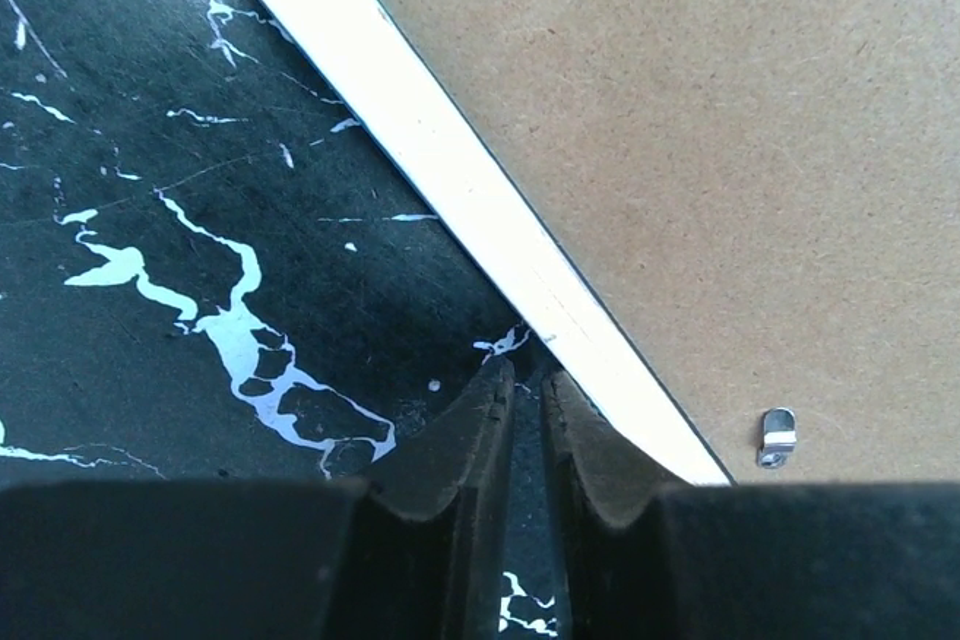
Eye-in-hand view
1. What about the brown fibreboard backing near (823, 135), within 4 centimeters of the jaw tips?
no
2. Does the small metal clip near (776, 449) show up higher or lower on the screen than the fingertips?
lower
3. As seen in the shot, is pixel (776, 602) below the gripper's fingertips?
yes
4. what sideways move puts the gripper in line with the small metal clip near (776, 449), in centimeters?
right: 7.8 centimeters
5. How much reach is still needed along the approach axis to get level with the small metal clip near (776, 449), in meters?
0.008 meters
